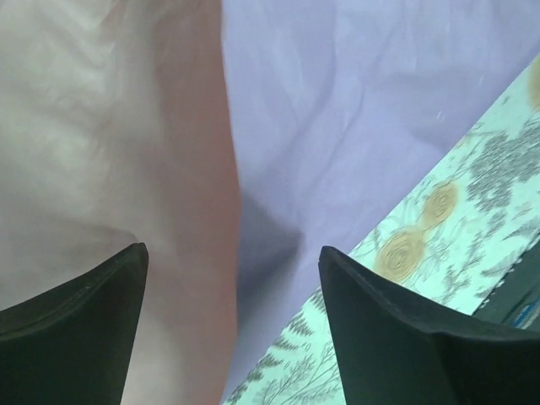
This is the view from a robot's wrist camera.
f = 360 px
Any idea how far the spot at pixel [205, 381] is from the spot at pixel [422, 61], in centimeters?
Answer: About 20.5 centimeters apart.
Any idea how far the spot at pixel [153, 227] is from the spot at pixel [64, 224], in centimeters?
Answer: About 3.6 centimeters apart.
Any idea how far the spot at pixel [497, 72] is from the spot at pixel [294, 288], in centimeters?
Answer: About 16.9 centimeters apart.
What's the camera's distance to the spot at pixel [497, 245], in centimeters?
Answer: Around 27.9 centimeters.
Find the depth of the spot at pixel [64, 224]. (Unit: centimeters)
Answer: Maybe 13.8 centimeters.
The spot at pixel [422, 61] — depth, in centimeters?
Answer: 18.9 centimeters, roughly.
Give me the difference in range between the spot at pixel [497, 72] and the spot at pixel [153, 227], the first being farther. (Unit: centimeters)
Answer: I'd say 6.1 centimeters.
